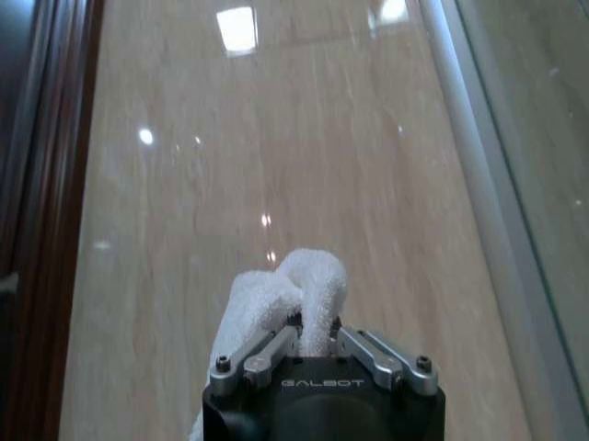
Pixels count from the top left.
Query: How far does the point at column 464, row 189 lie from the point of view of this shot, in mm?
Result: 372 mm
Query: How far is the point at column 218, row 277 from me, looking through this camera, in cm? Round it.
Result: 35 cm
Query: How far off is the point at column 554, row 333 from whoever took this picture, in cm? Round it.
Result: 28 cm
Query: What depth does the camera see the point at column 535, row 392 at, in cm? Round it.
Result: 29 cm
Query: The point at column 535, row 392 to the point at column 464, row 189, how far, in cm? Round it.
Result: 18 cm
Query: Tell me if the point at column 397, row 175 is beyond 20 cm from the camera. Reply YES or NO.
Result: YES
